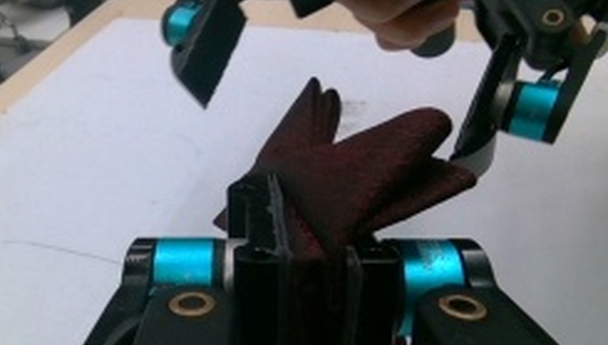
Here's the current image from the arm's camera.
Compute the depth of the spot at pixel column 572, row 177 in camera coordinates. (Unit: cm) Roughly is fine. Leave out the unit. 37
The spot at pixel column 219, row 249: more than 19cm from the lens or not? No
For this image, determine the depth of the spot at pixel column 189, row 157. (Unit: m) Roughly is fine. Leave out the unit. 0.40
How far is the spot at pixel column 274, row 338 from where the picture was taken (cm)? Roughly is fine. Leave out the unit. 8
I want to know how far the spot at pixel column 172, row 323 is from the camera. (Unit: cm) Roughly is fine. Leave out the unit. 7
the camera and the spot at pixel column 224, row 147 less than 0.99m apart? Yes
